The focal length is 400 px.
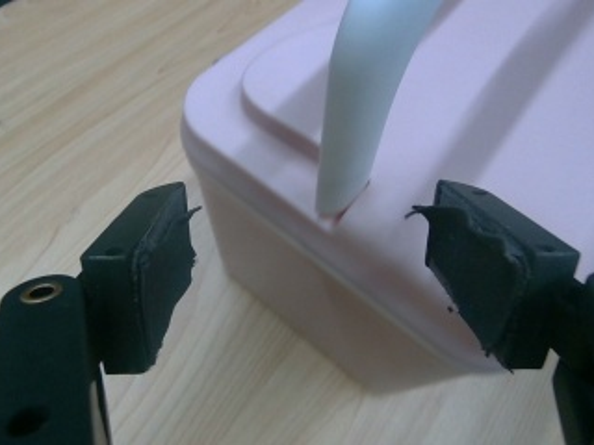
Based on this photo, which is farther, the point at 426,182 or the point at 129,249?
the point at 426,182

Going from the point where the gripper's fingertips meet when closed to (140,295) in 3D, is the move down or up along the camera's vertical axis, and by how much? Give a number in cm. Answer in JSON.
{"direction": "down", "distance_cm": 1.8}

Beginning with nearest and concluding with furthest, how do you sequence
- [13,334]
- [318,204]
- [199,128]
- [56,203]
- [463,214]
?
[13,334] → [463,214] → [318,204] → [199,128] → [56,203]

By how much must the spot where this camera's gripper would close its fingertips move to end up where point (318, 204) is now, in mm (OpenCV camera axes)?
(6, -1, 24)

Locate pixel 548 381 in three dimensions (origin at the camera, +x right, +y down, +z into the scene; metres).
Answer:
(0.158, 0.100, 0.256)

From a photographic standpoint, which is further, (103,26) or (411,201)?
(103,26)

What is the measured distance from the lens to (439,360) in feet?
0.451

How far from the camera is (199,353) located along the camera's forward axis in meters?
0.247

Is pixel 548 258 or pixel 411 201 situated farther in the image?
pixel 411 201

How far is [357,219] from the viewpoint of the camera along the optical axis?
5.27 inches

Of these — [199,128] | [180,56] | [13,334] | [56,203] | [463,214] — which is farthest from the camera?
[180,56]

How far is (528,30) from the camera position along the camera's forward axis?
0.187m

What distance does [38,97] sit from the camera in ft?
1.096

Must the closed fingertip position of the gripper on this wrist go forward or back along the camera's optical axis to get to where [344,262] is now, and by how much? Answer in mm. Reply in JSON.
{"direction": "forward", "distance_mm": 29}

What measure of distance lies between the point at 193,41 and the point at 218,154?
285 mm

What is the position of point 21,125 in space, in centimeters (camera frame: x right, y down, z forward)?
(-22.4, -7.9, 31.9)

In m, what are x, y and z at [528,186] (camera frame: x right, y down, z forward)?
(0.083, -0.013, 0.146)

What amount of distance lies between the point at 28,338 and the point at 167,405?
197mm

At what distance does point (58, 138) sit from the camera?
31.5cm

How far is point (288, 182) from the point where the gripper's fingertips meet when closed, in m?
0.037

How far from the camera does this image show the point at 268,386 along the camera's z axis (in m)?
0.241

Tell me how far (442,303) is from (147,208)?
8.3 cm

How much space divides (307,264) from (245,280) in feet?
0.340

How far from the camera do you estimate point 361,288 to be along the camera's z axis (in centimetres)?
13.7

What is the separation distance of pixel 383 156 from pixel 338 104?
51 mm

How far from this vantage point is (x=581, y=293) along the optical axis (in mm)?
73

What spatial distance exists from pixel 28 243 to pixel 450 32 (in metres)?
0.287
